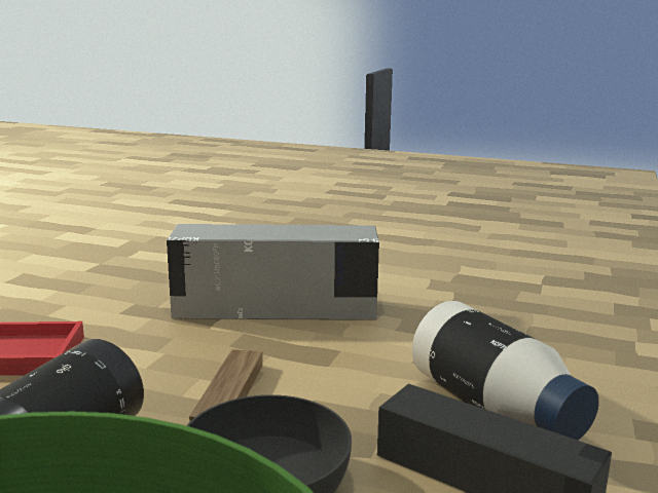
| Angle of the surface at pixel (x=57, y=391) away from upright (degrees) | 59 |
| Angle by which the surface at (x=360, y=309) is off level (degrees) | 90 |
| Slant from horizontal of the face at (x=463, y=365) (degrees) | 72 |
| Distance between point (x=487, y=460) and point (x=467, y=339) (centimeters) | 7.9 |
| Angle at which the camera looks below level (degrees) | 18 |
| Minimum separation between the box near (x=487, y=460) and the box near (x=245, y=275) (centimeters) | 13.7 |
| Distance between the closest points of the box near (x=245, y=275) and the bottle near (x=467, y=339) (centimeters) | 8.3 |
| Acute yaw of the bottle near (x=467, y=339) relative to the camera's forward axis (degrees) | 32 |
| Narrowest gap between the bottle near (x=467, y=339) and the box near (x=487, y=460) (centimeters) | 1.4 |
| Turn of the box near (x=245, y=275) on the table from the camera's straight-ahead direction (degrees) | 89 |
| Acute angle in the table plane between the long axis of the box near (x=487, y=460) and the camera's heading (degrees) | 55 |
